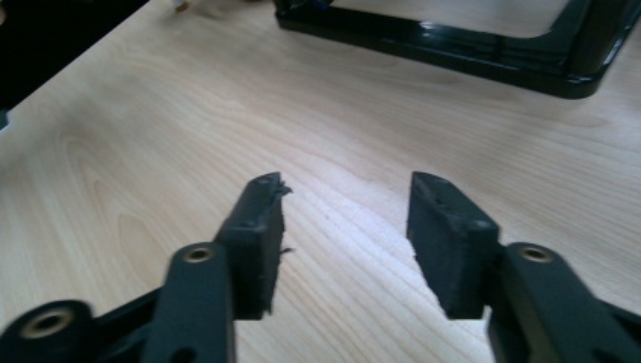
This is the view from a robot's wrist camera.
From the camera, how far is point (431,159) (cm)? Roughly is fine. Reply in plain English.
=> 20 cm, roughly.
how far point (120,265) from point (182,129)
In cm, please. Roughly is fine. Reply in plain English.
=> I'd say 12 cm.
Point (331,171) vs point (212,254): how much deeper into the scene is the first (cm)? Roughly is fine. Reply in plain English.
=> 15 cm.
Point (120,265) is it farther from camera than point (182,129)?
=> Nope
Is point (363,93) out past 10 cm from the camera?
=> Yep
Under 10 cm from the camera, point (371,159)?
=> Nope
